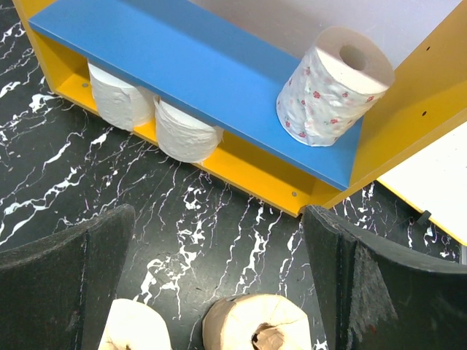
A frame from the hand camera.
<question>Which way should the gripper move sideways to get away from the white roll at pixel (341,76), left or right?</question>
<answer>left</answer>
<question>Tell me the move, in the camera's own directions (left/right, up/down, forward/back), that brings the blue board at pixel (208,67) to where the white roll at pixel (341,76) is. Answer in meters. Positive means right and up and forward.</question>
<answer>0.155, -0.053, -0.111</answer>
